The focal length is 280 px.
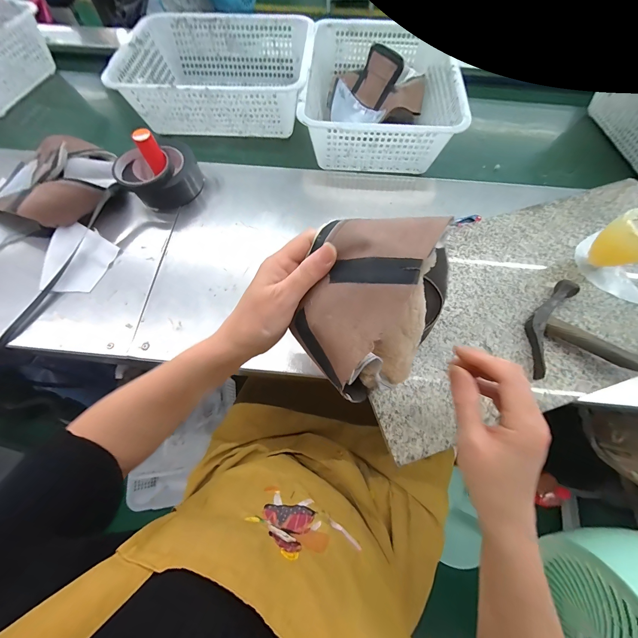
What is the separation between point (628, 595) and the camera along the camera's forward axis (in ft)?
0.944

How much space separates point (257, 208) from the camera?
558 millimetres

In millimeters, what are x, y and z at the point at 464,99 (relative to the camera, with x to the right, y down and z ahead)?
(261, -394, 499)

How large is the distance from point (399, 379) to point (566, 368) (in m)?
0.259

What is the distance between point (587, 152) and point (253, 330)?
0.873 meters

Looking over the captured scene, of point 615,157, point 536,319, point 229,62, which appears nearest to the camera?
point 536,319

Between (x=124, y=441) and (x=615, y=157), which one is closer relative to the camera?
(x=124, y=441)

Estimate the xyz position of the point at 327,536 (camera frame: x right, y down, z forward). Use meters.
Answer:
(0.008, 0.205, 0.261)

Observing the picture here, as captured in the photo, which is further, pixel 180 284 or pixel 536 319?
pixel 180 284

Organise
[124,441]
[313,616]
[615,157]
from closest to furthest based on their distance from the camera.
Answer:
1. [313,616]
2. [124,441]
3. [615,157]

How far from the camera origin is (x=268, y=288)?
210mm

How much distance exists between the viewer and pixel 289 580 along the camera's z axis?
0.630 feet

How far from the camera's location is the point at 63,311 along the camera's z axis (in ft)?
1.451

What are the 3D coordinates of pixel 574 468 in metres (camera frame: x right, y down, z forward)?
(0.770, 0.449, 0.836)

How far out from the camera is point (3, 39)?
2.059ft

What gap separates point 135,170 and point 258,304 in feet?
1.581

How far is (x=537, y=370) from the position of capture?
0.368 metres

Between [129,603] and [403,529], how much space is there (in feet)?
1.335

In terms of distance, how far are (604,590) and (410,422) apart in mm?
273

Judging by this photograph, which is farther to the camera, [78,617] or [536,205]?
[536,205]

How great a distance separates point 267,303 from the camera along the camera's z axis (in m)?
0.210

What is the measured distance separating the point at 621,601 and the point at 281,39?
3.664 feet

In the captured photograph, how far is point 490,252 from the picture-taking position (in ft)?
1.471
